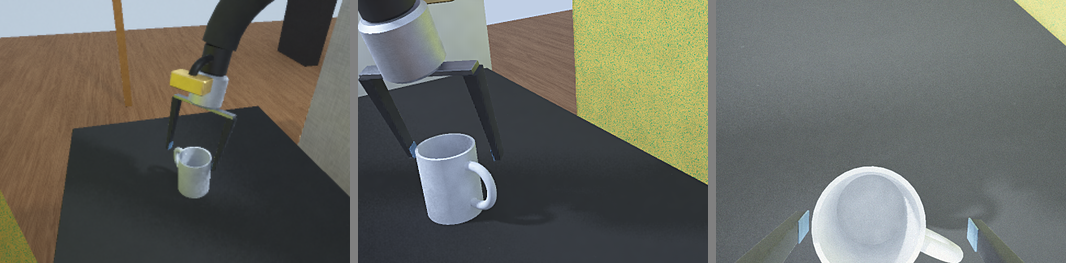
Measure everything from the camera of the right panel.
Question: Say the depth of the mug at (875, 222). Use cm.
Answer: Depth: 21 cm.

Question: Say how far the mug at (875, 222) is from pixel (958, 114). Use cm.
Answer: About 13 cm apart.

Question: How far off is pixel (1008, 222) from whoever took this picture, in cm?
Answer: I'd say 23 cm.

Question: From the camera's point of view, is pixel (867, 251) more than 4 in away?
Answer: yes

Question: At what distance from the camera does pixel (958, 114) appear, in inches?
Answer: About 10 in.

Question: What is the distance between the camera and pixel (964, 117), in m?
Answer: About 0.24 m.

